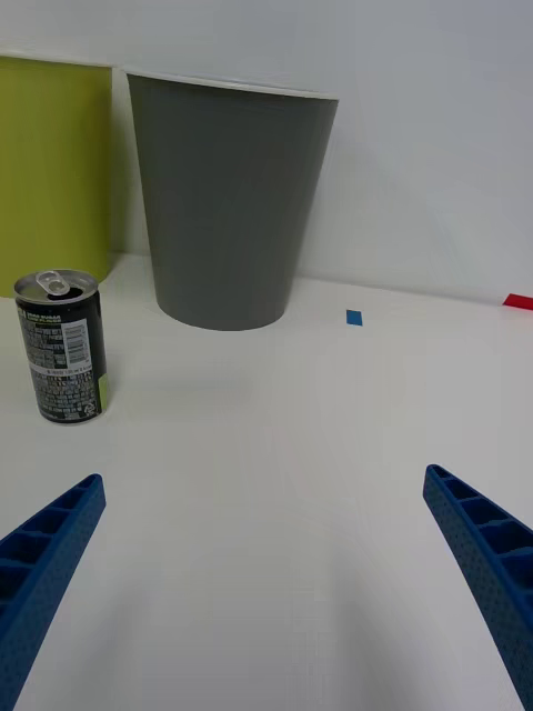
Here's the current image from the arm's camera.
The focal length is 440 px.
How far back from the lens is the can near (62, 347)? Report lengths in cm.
Approximately 28.5 cm
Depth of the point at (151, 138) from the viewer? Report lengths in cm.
Approximately 37.2 cm
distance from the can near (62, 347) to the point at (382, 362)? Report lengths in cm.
Approximately 30.4 cm
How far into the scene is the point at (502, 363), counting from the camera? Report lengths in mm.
Approximately 480 mm
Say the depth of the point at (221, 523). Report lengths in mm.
Approximately 268 mm
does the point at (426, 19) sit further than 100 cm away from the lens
No
